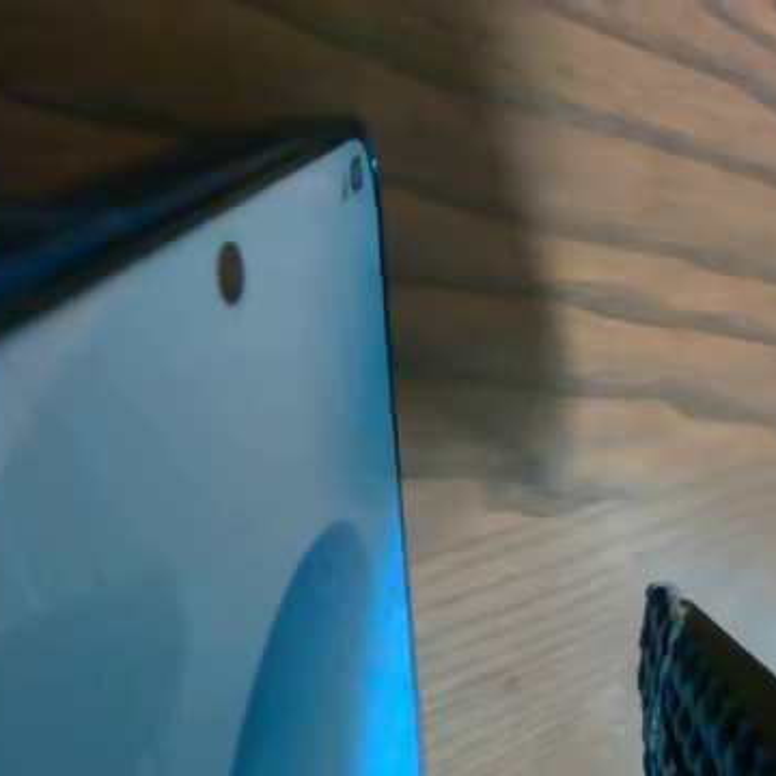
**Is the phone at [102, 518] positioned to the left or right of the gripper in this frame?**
Left, that's it.

